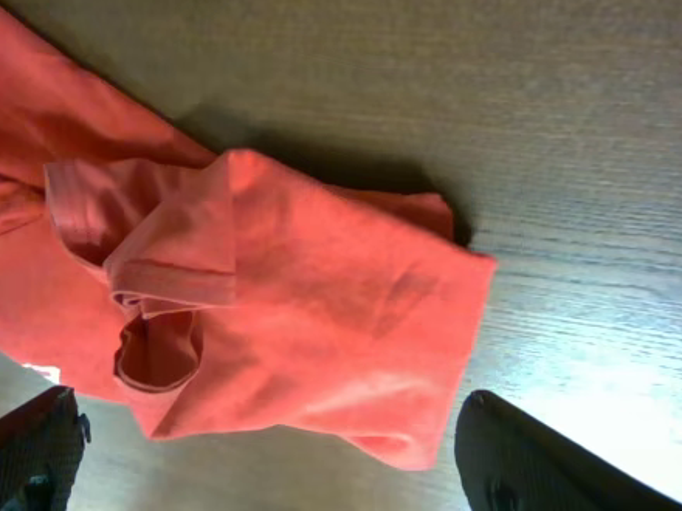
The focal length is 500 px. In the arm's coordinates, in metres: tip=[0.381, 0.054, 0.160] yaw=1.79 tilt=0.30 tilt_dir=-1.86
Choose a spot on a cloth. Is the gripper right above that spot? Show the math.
Cloth: at (239, 296)
Spot straight below the gripper: (352, 222)
Gap right in the image ≈ -0.052 m
Gap up in the image ≈ -0.039 m
Image right, in the arm's axes = (cos(yaw), sin(yaw)) = (cos(1.79), sin(1.79)) = (-0.217, 0.976)
Image up, in the arm's axes = (-sin(yaw), cos(yaw)) = (-0.976, -0.217)
Move = gap right * image right + gap up * image up = -0.052 * (-0.217, 0.976) + (-0.039) * (-0.976, -0.217) = (0.049, -0.042) m
Target = tip + move = (0.381, 0.054) + (0.049, -0.042) = (0.430, 0.012) m
Length of the move = sqrt(0.049^2 + (-0.042)^2) = 0.065 m
Lined up (within 0.02 m)? 0.065 >= 0.02, so no
